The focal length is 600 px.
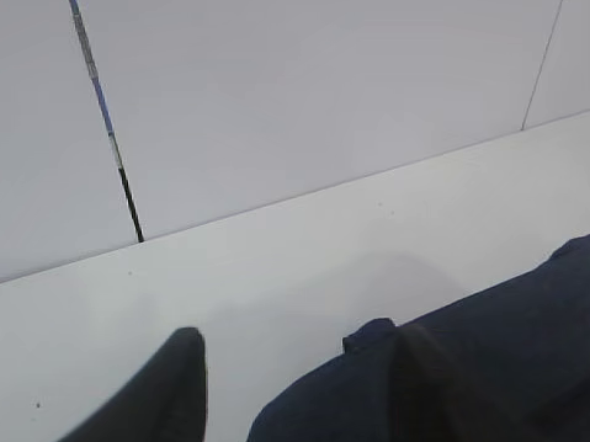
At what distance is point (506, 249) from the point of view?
1.636 ft

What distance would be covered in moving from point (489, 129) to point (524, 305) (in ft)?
1.232

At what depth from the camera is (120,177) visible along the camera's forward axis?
0.431m

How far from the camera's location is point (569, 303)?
24.5 cm

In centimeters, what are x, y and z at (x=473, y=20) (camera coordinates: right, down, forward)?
(14.1, -15.9, 48.0)

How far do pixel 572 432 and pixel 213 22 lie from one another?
301mm

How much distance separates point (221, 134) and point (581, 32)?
349 millimetres

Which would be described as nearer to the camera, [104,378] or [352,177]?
[104,378]

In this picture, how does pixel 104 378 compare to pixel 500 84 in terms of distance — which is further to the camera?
pixel 500 84

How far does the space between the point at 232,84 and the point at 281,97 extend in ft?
0.144

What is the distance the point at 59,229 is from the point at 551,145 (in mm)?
465

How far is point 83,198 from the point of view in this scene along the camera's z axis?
430mm

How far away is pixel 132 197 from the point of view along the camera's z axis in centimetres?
44.8

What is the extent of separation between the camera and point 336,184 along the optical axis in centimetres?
54.0

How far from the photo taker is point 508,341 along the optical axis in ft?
0.755

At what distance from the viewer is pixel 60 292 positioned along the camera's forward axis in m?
0.442

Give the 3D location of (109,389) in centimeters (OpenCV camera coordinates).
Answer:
(-11.8, 10.7, 38.7)

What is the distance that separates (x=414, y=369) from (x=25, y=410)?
0.344 metres

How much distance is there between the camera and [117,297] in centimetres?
44.1

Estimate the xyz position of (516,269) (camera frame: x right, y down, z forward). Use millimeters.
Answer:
(175, 38, 483)
